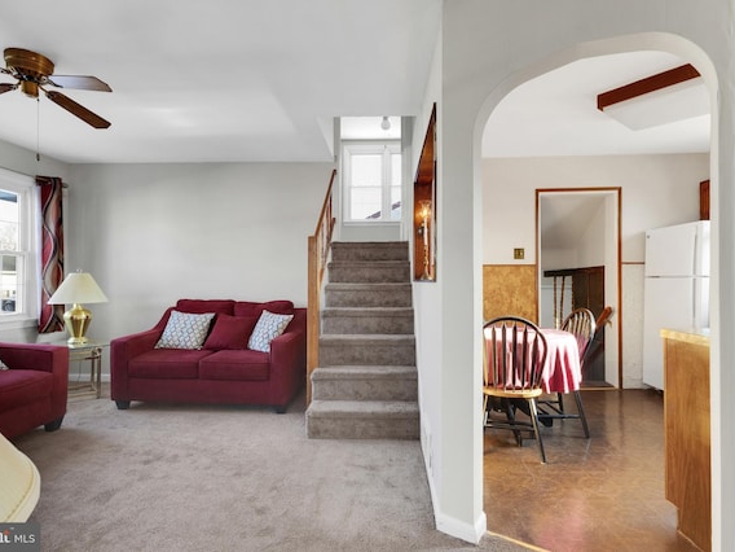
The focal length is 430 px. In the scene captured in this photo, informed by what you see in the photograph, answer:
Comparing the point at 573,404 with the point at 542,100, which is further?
the point at 573,404

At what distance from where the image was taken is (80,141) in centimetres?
410

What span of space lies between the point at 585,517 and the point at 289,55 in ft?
9.58

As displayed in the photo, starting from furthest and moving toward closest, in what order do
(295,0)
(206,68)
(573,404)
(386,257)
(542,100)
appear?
1. (386,257)
2. (573,404)
3. (542,100)
4. (206,68)
5. (295,0)

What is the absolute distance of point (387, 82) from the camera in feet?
9.28

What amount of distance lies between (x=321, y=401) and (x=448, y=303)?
172 cm

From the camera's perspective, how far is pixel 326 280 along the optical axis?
450 centimetres

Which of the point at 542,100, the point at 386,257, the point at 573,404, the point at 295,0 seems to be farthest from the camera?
the point at 386,257

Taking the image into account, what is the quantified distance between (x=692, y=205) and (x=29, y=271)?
6.87m

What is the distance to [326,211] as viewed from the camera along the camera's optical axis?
457 centimetres

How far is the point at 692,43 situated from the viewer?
130cm

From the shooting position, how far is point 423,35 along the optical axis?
226 centimetres

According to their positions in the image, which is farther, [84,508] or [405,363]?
[405,363]

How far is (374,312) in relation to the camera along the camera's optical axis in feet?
12.3

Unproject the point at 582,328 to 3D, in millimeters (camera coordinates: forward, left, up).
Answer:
(3388, -1708, -416)

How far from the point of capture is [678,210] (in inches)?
172

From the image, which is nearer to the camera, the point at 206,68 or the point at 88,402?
the point at 206,68

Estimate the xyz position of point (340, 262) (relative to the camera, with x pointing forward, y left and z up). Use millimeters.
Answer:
(4565, 286, 145)

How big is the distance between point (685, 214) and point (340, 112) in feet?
12.0

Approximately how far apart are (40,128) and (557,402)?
5163 mm

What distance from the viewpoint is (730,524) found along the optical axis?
1.21 m

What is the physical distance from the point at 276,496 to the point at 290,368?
1530mm

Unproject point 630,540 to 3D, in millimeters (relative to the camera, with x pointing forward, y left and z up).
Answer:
(1900, -1170, -1176)
